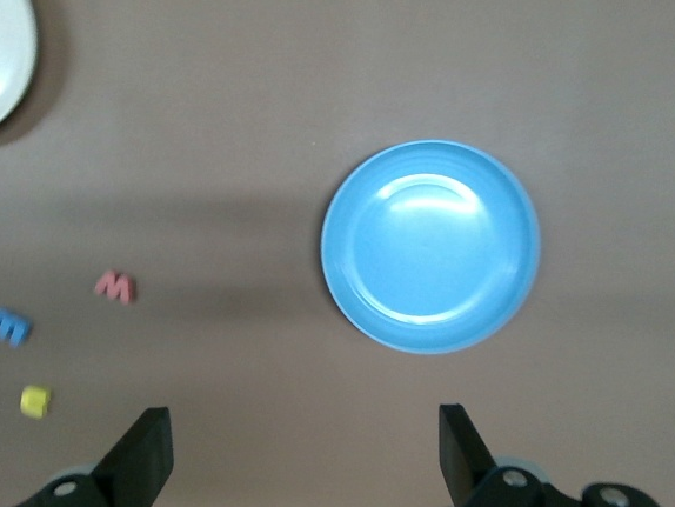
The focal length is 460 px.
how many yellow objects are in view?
There is one yellow object.
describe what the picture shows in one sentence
A blue plate sits on a plain brownish-grey surface with a red letter, a blue letter, a small yellow piece and part of a white round dish to the left, and two black gripper fingers at the bottom.
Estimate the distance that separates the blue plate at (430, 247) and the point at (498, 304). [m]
around 0.082 metres
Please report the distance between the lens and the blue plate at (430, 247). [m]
around 0.435 metres
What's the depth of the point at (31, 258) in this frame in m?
around 0.448 metres
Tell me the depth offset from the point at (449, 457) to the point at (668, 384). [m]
around 0.319 metres
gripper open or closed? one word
Open
